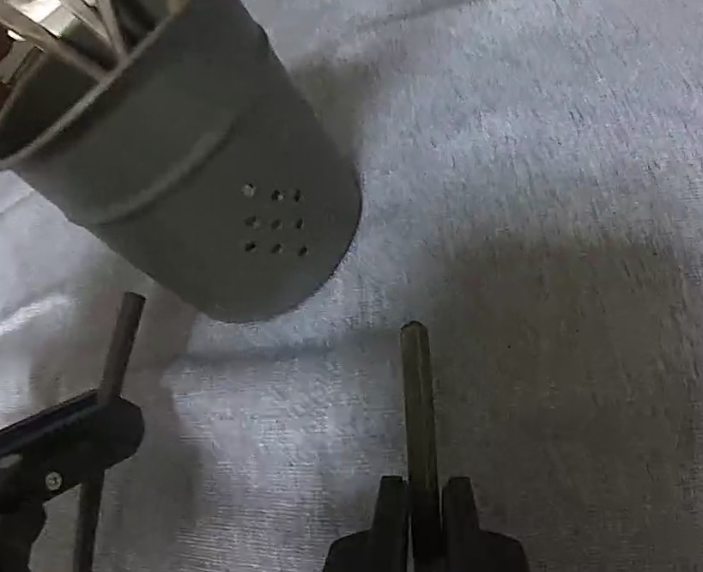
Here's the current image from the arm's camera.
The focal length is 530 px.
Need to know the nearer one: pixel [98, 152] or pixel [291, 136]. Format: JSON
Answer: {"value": "pixel [98, 152]"}
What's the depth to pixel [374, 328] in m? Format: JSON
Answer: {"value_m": 0.158}
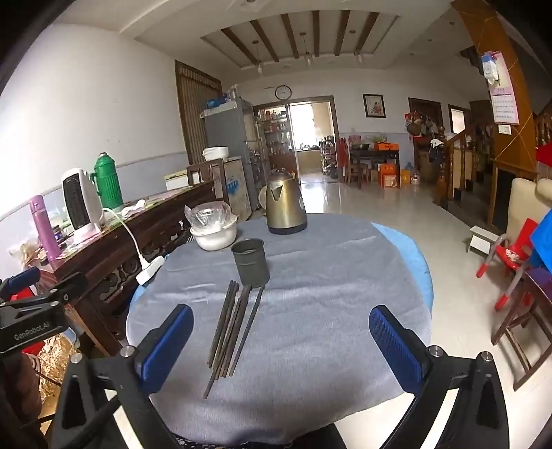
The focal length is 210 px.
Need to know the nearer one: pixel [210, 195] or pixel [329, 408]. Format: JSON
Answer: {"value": "pixel [329, 408]"}
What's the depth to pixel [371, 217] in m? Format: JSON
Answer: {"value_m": 2.481}
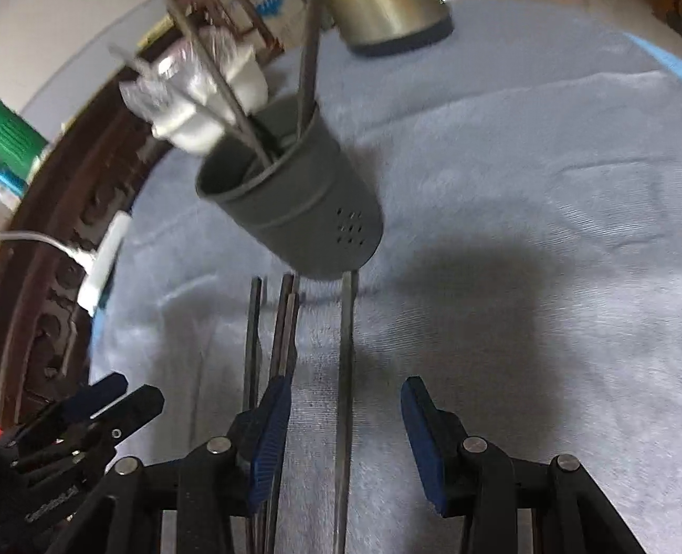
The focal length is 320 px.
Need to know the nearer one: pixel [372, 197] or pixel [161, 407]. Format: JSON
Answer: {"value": "pixel [161, 407]"}
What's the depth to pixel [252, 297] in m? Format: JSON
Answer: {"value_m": 0.237}
